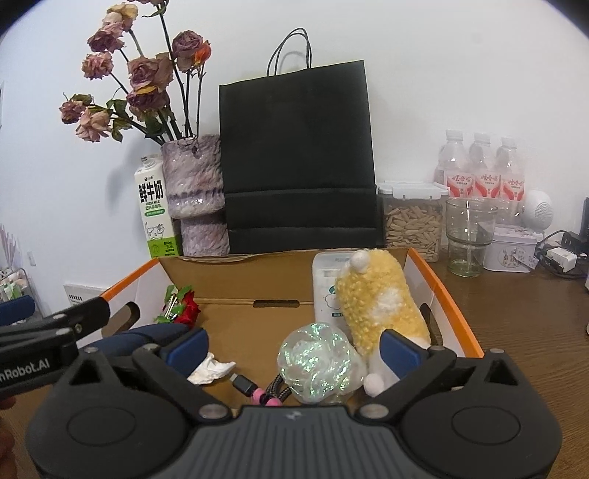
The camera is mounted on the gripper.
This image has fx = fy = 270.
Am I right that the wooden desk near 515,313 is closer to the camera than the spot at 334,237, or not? Yes.
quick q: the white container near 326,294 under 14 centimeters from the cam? No.
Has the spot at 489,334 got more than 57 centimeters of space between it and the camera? No.
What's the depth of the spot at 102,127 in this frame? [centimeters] Around 36.3 centimeters.
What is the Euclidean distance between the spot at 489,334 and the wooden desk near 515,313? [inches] Around 2.8 inches.
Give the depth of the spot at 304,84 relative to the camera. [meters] Around 0.361 meters.
